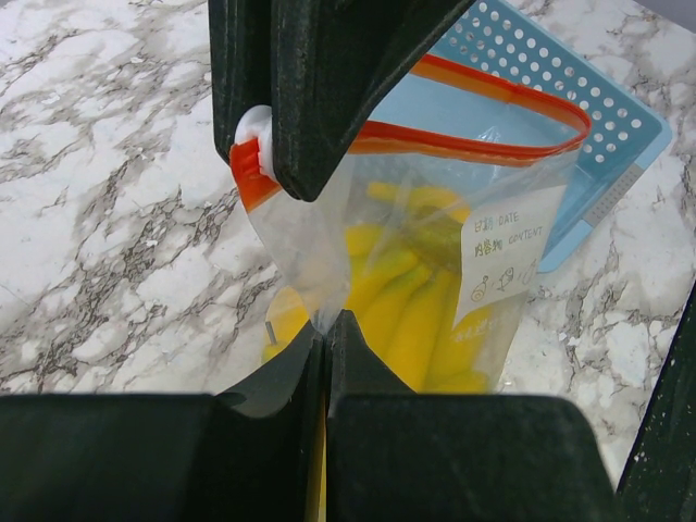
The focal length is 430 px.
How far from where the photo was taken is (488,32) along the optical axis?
1.385 feet

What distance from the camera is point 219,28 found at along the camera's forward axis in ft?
0.27

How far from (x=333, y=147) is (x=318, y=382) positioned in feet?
0.17

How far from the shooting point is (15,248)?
326 mm

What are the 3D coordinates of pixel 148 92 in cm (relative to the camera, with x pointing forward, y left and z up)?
(40.1, 19.3, 16.5)

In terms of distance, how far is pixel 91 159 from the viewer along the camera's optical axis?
1.200ft

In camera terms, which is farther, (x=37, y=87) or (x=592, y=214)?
(x=37, y=87)

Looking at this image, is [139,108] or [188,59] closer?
[139,108]

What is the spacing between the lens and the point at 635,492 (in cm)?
31.1

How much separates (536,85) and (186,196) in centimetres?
34.5

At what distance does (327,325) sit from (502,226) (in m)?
0.11

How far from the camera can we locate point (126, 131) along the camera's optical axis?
382 mm

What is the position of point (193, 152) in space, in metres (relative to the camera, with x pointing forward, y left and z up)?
(0.381, 0.143, 0.102)

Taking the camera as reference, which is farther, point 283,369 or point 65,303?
point 65,303

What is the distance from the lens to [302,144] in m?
0.09

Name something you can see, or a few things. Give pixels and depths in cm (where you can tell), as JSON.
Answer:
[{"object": "stiffer orange zipper track", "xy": [479, 147]}, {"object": "white slider", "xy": [252, 136], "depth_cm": 8.7}, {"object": "bananas", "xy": [419, 315], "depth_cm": 29.4}]

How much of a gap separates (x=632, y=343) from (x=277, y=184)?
37.7cm

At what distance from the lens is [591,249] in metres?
0.39
